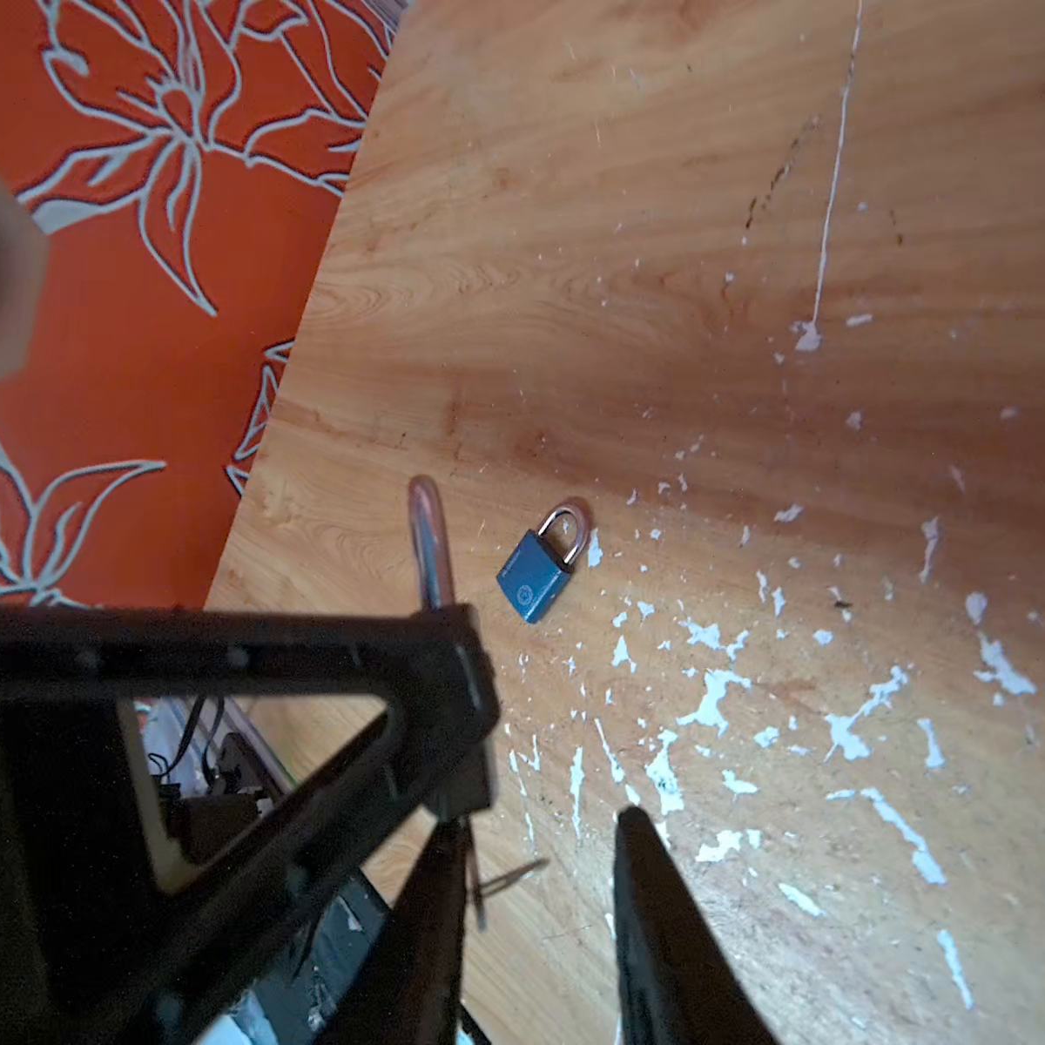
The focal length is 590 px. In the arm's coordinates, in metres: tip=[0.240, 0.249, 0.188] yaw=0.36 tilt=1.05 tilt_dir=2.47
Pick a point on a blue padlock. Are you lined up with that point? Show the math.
Blue padlock: pixel (535, 575)
Spot straight below the gripper: (536, 839)
Error right in the image ≈ -0.137 m
Error up in the image ≈ 0.095 m
Image right, in the arm's axes = (cos(yaw), sin(yaw)) = (cos(0.36), sin(0.36)) = (0.936, 0.352)
Image up, in the arm's axes = (-sin(yaw), cos(yaw)) = (-0.352, 0.936)
Move = error right × image right + error up × image up = -0.137 × (0.936, 0.352) + 0.095 × (-0.352, 0.936) = (-0.162, 0.041) m
Target = tip + move = (0.240, 0.249) + (-0.162, 0.041) = (0.078, 0.290) m
Length of the move = √((-0.162)² + 0.041²) = 0.167 m
Lined up (within 0.02 m)? 0.167 ≥ 0.02, so no
